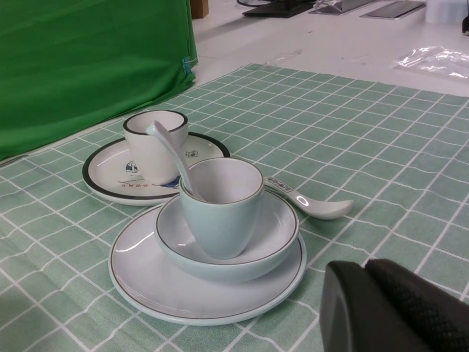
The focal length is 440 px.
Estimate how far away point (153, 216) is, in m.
0.464
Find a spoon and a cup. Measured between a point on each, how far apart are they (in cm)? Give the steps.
Spoon: at (325, 210), depth ≈ 45.6 cm
Cup: at (221, 216), depth ≈ 35.9 cm
Difference across the image ≈ 11.5 cm
Depth difference = 45.6 - 35.9 = 9.7 cm
Total distance = √(difference across the image² + depth difference²) = √(11.5² + 9.7²) = 15.0 cm
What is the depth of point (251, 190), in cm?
38.8
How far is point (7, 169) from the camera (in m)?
0.620
